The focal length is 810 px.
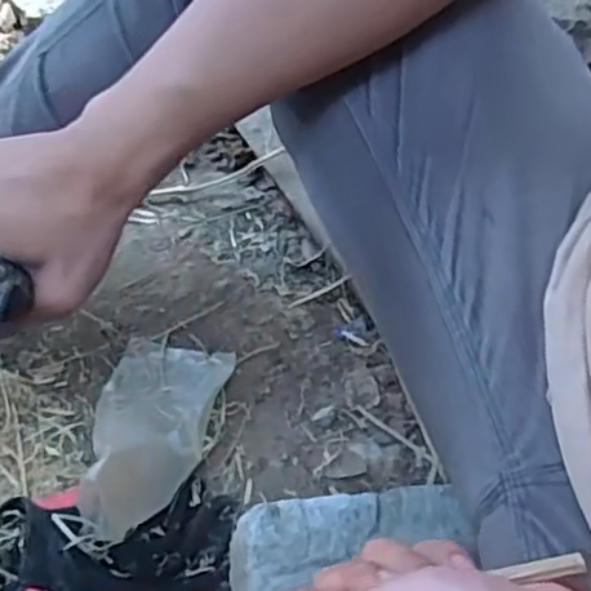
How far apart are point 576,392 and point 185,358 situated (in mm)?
378

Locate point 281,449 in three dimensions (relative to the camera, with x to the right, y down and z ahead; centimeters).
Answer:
(-1.1, 12.0, 63.2)

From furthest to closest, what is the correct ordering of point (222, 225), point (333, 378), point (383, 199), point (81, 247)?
point (222, 225)
point (333, 378)
point (383, 199)
point (81, 247)

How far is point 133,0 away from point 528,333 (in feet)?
1.04

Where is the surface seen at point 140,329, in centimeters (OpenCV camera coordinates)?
(-13.1, 2.9, 67.8)

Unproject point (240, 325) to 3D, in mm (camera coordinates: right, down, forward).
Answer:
(-47, 26, 691)

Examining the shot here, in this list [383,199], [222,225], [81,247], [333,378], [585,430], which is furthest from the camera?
[222,225]

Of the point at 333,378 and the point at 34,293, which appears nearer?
the point at 34,293

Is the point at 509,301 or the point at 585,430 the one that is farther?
the point at 509,301

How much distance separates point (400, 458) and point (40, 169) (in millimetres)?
370

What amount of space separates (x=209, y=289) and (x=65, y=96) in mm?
222

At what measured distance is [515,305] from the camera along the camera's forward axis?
0.38 metres

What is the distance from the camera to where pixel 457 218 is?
0.40 m

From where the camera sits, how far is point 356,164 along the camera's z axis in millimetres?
439

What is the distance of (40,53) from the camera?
1.739 ft

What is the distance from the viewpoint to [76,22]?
20.30 inches

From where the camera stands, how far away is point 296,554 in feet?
1.58

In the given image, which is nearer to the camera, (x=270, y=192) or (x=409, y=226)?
(x=409, y=226)

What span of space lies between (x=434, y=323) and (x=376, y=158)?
0.309ft

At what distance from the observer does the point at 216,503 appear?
59.3 cm

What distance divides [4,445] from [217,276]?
8.94 inches

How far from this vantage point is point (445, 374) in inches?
15.75

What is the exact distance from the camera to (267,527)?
0.49m
